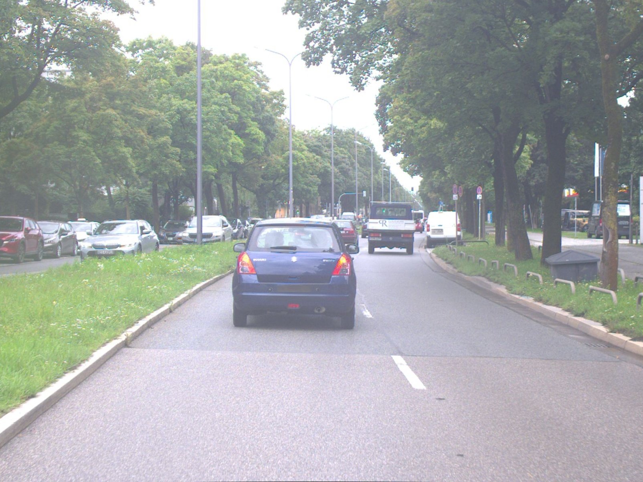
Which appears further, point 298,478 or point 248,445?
point 248,445

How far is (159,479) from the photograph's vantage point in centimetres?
808

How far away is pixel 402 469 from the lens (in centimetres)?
872

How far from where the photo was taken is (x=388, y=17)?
127ft

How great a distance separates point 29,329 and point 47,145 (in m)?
57.1

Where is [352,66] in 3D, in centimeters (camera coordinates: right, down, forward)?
(90, -502, 3997)

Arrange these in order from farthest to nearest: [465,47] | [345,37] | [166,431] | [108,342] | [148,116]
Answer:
[148,116] > [345,37] > [465,47] > [108,342] > [166,431]

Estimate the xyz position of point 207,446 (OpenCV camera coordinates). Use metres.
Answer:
(-0.78, 1.40, 9.42)

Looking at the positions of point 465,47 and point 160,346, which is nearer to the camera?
point 160,346

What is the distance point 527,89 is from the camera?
97.0ft

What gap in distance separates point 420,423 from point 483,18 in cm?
2051

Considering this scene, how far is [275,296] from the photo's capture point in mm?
17721

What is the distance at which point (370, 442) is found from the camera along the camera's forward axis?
970 centimetres

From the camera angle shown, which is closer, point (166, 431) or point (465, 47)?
point (166, 431)

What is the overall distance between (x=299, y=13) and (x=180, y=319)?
2031 centimetres

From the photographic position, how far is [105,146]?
2689 inches

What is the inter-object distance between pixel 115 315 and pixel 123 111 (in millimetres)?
51847

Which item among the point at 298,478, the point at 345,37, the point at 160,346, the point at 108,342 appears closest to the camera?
the point at 298,478

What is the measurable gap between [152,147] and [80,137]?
4008 mm

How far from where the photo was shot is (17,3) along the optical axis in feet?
131

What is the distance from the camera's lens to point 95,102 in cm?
6754

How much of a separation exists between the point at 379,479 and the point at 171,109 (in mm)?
72426

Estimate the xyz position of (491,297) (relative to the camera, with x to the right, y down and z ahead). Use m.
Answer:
(3.58, 1.17, 29.03)
